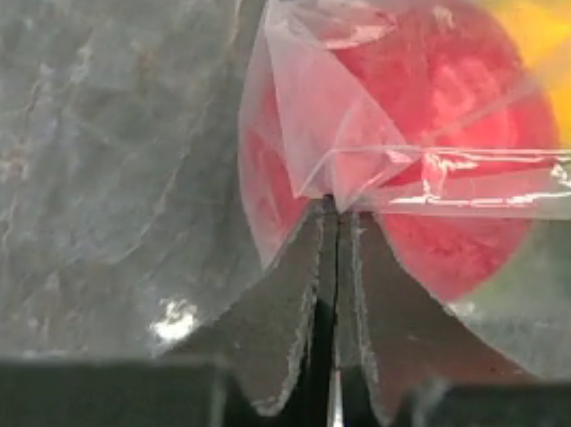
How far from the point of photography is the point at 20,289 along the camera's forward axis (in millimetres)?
373

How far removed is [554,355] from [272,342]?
0.329 m

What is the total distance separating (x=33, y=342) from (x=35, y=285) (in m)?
0.024

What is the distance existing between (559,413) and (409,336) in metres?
0.057

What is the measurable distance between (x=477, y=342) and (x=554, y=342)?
321mm

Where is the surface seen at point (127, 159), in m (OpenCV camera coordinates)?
(-0.070, -0.025, 0.377)

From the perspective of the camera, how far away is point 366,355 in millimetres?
84

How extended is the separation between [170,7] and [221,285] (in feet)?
0.418

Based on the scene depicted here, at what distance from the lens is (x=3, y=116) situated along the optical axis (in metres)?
0.374

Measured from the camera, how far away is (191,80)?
1.245ft

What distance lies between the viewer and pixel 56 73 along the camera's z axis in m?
0.376

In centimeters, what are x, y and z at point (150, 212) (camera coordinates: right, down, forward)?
(-5.9, -0.1, 37.7)

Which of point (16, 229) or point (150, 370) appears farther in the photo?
point (16, 229)

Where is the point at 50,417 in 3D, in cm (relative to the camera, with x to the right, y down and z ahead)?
(-0.9, 0.8, 3.5)

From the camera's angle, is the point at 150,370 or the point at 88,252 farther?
the point at 88,252

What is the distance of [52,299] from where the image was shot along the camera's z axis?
37.4 centimetres

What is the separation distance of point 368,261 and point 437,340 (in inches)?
1.10

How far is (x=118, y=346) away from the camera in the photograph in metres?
0.375

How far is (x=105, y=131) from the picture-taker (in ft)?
1.236

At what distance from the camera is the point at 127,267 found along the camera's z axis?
37.6 centimetres
